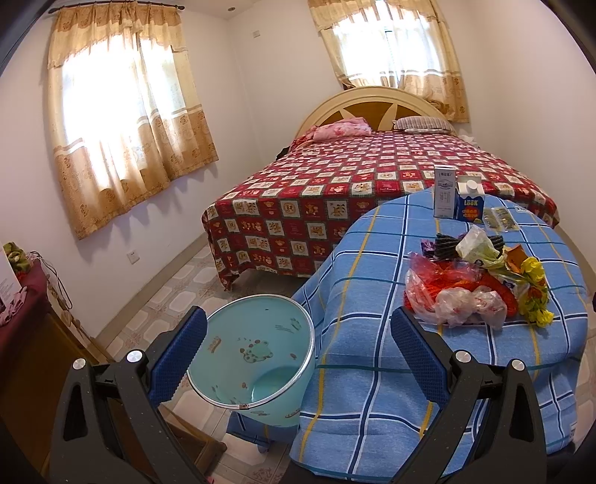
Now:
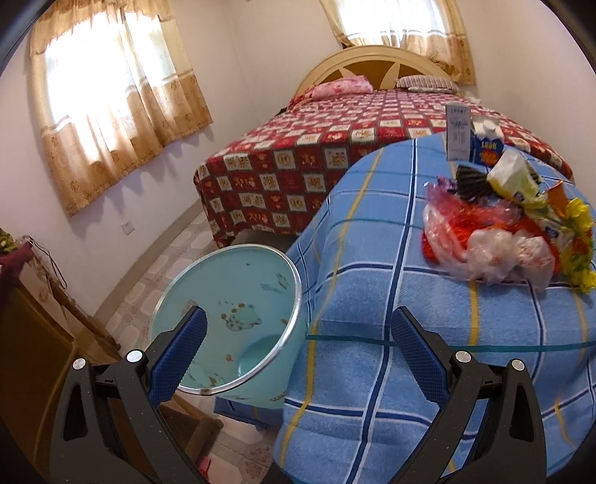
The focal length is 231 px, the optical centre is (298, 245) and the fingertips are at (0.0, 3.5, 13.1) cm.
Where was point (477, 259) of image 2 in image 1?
[441, 310]
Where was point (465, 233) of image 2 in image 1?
[437, 290]
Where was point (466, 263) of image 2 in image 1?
[434, 313]
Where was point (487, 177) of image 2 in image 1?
[456, 247]
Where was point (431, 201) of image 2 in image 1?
[412, 266]
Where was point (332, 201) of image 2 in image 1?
[336, 259]
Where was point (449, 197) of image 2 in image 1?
[427, 261]
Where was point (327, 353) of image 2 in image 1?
[332, 377]
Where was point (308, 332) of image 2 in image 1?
[318, 362]
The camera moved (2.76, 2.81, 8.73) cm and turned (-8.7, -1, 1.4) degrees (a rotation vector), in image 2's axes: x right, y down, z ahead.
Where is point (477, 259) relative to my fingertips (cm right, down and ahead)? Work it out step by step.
Match in image 1: (441, 310)
Lens distortion: too large to triangulate
Estimated depth ~ 15.6 cm
Right of the camera ~ 15.6 cm
Down from the camera ~ 1.2 cm
Offset = (right, down, depth) - fingertips = (15.6, 1.2, 15.6) - (0.0, 3.5, 13.1) = (15.6, -2.3, 2.5) cm
Would the fingertips close on that exact spot? no
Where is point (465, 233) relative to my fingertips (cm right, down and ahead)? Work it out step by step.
Match in image 1: (437, 290)
Lens distortion: too large to triangulate
Estimated depth ~ 18.9 cm
Right of the camera ~ 17.0 cm
Down from the camera ~ -1.2 cm
Offset = (right, down, depth) - fingertips = (17.0, -1.2, 18.9) - (0.0, 3.5, 13.1) = (17.0, -4.7, 5.8) cm
Would the fingertips close on that exact spot? no
